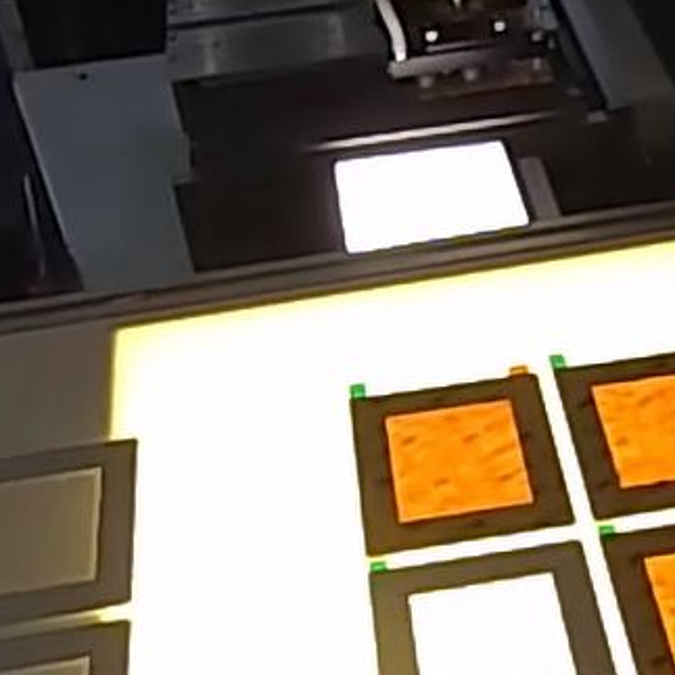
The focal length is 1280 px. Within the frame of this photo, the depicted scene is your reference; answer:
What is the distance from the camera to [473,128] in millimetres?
701

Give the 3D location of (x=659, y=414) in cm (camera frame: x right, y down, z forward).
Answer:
(13.2, 3.2, 51.8)

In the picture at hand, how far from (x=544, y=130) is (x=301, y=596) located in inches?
12.61

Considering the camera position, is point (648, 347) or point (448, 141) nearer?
point (648, 347)

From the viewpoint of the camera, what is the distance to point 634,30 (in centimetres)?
75.3

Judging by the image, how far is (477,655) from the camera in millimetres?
453

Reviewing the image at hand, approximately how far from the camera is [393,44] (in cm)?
69.7

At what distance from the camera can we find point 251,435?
1.767 feet

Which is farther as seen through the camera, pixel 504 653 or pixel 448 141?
pixel 448 141

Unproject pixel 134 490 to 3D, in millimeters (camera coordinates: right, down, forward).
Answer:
(-79, 60, 525)

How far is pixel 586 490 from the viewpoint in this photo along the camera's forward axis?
496mm

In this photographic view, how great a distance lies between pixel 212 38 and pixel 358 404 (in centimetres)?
30.8

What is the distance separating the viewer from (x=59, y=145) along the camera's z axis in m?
1.068

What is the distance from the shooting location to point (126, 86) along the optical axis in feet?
3.523

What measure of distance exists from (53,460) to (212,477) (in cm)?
6.7

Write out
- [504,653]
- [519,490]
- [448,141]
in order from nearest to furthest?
[504,653] < [519,490] < [448,141]

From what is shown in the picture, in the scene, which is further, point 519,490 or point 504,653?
point 519,490

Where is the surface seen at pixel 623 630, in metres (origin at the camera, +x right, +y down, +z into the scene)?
(0.101, 0.103, 0.451)

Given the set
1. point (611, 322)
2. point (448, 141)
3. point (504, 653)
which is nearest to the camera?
point (504, 653)

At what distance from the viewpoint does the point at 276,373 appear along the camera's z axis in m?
0.563

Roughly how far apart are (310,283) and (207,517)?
0.143 m

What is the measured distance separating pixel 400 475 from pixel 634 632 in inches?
4.44

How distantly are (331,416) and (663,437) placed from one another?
5.39 inches
